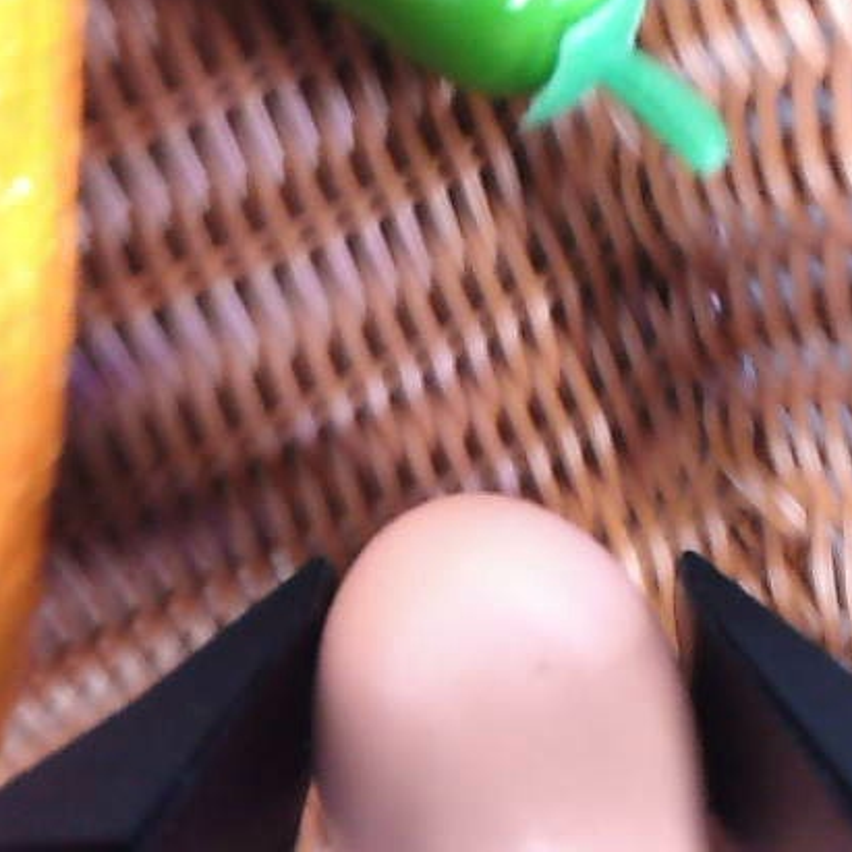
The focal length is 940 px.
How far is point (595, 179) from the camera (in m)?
0.14
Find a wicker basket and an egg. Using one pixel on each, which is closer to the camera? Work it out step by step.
Wicker basket: pixel (846, 365), depth: about 12.3 cm
Egg: pixel (500, 705), depth: about 9.5 cm
Depths: 9.5 < 12.3
Closer to the camera: egg
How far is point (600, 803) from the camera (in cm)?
9.3
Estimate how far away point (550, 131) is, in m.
0.13
